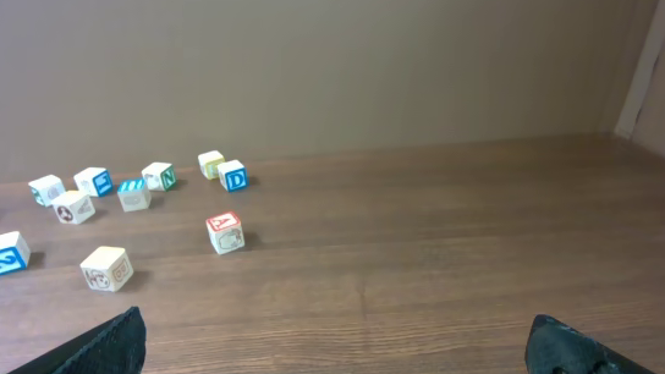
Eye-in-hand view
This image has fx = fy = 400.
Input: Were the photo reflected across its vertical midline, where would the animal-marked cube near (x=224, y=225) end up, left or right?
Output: Right.
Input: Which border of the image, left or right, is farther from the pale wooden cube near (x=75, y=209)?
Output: Right.
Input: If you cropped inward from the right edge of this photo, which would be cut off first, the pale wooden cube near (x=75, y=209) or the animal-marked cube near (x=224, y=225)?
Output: The animal-marked cube.
